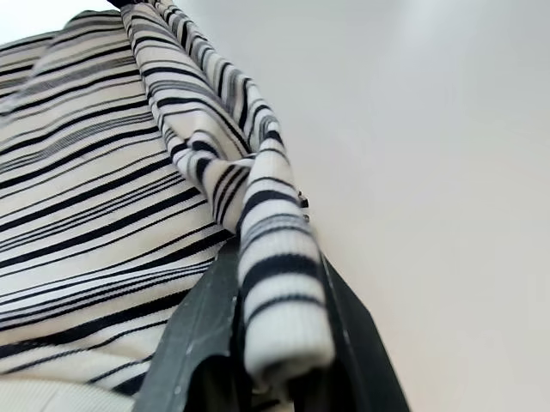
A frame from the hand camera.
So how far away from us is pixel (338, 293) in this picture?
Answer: 0.067 m
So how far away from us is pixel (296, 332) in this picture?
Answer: 0.054 m
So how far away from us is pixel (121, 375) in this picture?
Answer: 0.073 m
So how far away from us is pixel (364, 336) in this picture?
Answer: 0.061 m
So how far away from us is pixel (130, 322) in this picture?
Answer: 0.080 m
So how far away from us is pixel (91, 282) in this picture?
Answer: 0.087 m
